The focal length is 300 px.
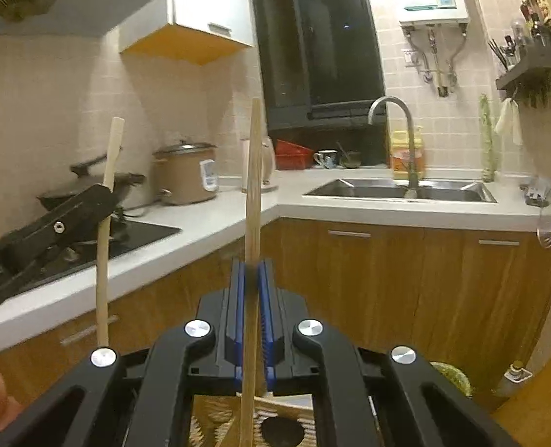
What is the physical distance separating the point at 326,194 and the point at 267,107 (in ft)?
2.646

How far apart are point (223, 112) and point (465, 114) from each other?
3.966 feet

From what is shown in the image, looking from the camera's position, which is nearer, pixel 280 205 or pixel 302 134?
pixel 280 205

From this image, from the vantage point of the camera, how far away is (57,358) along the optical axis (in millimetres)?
433

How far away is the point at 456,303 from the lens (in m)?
0.848

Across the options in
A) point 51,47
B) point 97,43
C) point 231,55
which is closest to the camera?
point 51,47

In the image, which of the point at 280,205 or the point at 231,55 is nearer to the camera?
the point at 280,205

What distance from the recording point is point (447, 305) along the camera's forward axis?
86.5 centimetres

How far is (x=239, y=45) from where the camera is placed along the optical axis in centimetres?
122.2

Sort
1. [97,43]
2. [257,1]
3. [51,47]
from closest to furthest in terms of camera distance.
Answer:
[51,47] < [97,43] < [257,1]

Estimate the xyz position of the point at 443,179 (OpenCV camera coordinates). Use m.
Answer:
(0.777, -0.187, 1.222)

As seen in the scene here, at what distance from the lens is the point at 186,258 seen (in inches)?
28.23

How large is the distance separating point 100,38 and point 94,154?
50.7 centimetres

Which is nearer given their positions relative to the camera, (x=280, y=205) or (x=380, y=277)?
(x=380, y=277)

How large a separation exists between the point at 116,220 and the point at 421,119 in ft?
4.406

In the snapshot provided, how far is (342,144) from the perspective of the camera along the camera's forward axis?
5.040 ft

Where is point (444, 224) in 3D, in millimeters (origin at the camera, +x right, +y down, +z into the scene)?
(506, 11, 800)

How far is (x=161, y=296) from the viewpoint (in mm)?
675

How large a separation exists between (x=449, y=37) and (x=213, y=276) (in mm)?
1396

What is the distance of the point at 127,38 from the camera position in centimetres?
96.8

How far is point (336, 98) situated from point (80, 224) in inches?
61.66

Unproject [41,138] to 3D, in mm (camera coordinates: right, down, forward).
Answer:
(-833, -289, 801)

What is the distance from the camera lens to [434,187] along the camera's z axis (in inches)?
44.23
